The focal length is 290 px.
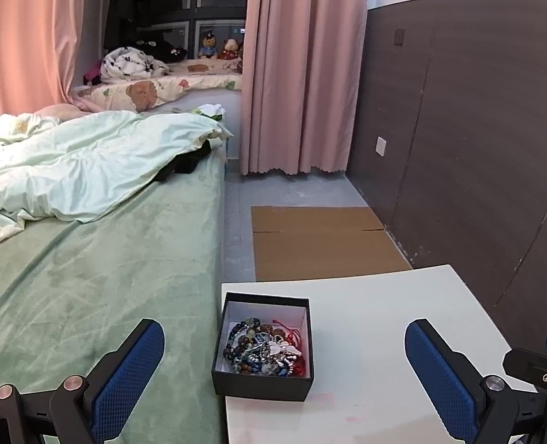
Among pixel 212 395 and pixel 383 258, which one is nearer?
pixel 212 395

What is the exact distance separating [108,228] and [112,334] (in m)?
0.294

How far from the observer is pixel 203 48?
222.9cm

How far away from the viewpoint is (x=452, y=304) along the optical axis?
416mm

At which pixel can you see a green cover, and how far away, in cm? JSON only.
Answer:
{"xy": [70, 286], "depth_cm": 40.0}

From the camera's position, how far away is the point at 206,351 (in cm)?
34.5

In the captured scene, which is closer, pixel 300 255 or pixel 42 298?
pixel 42 298

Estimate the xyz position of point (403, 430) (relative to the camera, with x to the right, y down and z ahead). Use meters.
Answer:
(0.152, 0.243, 0.246)

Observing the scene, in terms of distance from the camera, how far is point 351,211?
158.1cm

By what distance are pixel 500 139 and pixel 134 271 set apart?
102.5 cm

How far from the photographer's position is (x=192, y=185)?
2.484ft

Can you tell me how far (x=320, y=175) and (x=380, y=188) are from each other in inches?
22.43

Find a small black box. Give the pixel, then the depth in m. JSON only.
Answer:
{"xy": [262, 385], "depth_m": 0.265}

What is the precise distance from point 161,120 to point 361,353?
0.920 meters

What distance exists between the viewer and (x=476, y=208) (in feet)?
2.621

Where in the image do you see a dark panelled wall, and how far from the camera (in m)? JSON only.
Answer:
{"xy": [491, 136], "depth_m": 0.703}

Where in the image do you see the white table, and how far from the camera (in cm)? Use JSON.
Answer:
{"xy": [379, 319], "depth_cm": 39.8}

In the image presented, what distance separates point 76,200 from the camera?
59.1 centimetres

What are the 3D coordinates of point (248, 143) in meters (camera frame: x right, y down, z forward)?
(-0.151, -0.479, 1.709)

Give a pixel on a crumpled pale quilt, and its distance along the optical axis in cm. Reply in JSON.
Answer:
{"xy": [46, 173], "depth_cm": 61.5}

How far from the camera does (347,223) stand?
1.471 metres

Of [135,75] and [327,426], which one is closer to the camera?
[327,426]
